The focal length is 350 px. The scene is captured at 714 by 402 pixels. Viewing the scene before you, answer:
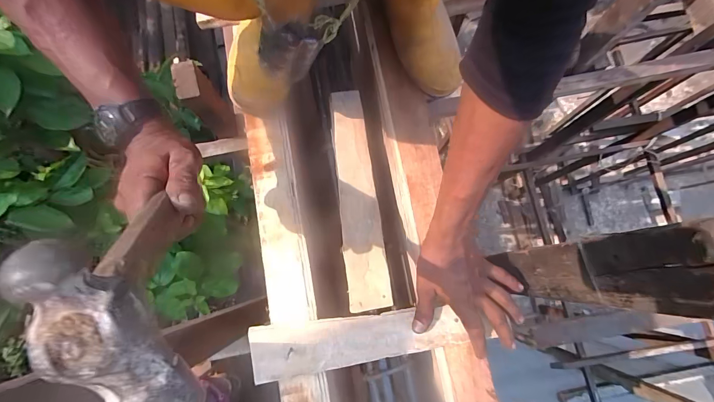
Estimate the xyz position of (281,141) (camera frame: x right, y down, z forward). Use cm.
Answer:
(-11.5, -9.1, 53.3)

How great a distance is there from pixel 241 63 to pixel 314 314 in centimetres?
37.7

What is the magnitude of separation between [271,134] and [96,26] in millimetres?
247

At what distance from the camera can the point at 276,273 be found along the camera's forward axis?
0.497m

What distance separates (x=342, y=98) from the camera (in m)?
0.565

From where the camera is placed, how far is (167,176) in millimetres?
312

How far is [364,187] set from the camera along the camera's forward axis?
542 mm

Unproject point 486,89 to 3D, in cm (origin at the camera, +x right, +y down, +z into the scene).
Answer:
(12.2, -10.6, 33.1)

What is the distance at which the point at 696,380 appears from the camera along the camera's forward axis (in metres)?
1.699

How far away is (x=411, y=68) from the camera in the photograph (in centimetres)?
51.7

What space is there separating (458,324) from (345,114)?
0.351 m

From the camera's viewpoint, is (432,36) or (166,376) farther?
(432,36)

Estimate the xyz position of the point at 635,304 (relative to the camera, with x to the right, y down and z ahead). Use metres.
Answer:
(0.244, 0.091, 0.306)

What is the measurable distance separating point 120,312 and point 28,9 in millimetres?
323

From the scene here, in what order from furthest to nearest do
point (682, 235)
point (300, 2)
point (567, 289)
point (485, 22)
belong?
point (300, 2) > point (567, 289) > point (485, 22) > point (682, 235)

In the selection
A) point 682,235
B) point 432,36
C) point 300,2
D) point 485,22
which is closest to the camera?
point 682,235

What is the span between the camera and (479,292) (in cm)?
44.0

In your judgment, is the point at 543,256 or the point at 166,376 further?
the point at 543,256

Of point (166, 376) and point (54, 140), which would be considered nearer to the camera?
point (166, 376)

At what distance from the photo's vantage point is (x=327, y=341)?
0.463 m

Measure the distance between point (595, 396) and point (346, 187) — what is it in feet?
6.492

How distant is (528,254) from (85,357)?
48.4cm

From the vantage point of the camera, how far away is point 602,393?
1.736 meters
